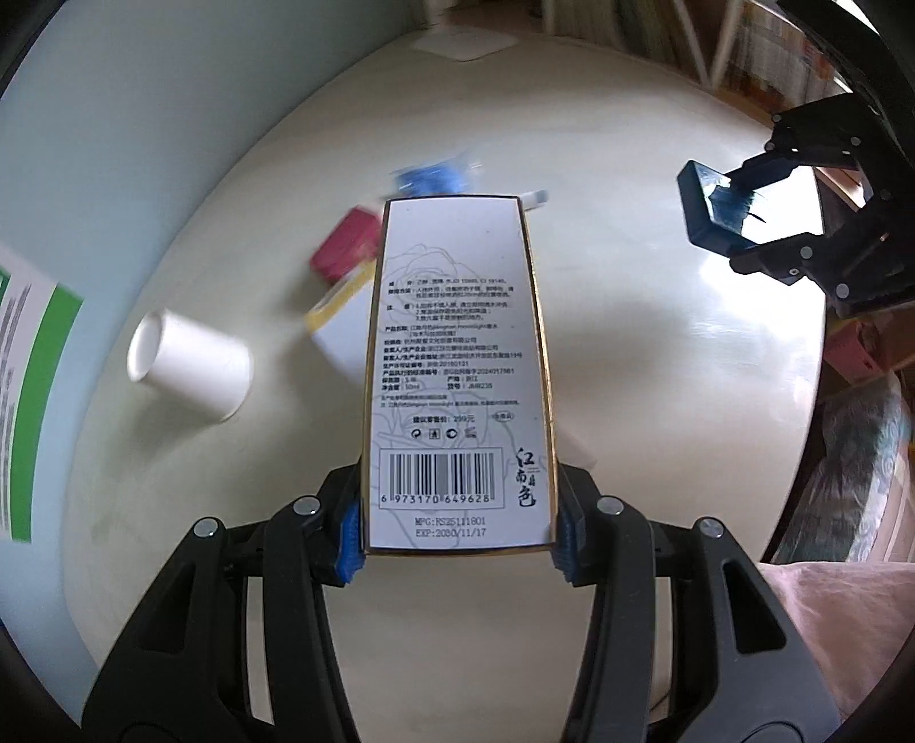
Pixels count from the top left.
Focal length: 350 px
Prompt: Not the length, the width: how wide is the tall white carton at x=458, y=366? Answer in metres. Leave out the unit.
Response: 0.046

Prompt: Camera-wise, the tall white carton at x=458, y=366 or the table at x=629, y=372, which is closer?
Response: tall white carton

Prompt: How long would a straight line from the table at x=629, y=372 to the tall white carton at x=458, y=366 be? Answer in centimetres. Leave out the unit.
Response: 19.4

